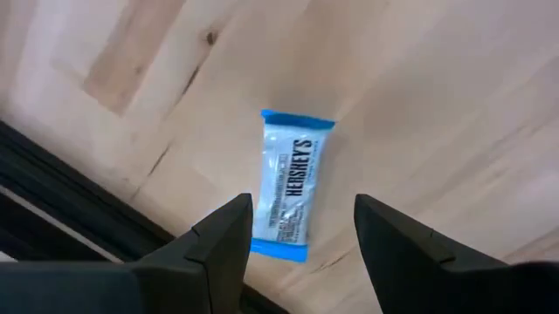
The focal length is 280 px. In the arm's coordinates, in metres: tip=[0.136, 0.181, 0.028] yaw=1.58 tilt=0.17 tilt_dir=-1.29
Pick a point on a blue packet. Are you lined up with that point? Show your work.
Blue packet: pixel (295, 133)
Spot straight below the gripper: (312, 175)
Error right in the picture: about -0.008 m
Error up in the picture: about 0.021 m
Picture right, in the arm's axes = (cos(yaw), sin(yaw)) = (cos(1.58), sin(1.58)) = (-0.009, 1.000)
Picture up, in the arm's axes = (-sin(yaw), cos(yaw)) = (-1.000, -0.009)
Move = error right * picture right + error up * picture up = -0.008 * (-0.009, 1.000) + 0.021 * (-1.000, -0.009) = (-0.021, -0.008) m
Target = tip + move = (0.136, 0.181) + (-0.021, -0.008) = (0.115, 0.173) m
Distance to move = sqrt((-0.021)^2 + (-0.008)^2) = 0.022 m
Lined up (within 0.02 m)? 0.022 >= 0.02, so no
